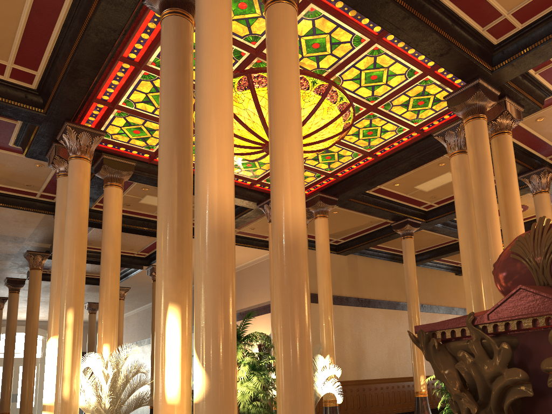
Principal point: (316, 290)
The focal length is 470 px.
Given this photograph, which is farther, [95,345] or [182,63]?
[95,345]

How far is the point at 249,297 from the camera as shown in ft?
61.9

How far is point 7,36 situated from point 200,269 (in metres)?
5.26

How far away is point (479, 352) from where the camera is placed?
0.80m

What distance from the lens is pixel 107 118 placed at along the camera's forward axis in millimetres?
8344

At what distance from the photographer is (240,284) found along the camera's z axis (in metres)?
19.5

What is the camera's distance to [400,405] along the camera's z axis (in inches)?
708

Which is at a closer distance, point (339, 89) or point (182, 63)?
point (182, 63)

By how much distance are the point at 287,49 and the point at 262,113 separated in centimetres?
295

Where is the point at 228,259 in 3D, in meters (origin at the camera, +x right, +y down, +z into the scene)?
(-0.71, -0.26, 3.96)

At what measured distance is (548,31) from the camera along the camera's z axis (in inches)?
261

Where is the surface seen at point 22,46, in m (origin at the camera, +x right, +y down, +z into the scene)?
(-4.12, -3.43, 6.57)

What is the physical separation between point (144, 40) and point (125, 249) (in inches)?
419

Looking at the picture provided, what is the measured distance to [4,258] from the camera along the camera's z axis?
1670cm

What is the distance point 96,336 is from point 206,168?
107ft

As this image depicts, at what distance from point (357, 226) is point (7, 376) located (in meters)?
13.8

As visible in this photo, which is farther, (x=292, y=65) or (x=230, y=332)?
(x=292, y=65)

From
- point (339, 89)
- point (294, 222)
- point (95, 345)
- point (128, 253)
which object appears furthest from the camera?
point (95, 345)

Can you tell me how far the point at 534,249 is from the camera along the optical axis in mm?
838

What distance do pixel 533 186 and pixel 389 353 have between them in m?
8.88

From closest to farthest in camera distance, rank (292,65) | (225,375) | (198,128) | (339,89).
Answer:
1. (225,375)
2. (198,128)
3. (292,65)
4. (339,89)

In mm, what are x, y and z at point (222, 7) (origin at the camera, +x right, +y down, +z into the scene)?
(-888, -2660, 4402)

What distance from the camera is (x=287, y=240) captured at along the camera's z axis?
448 cm
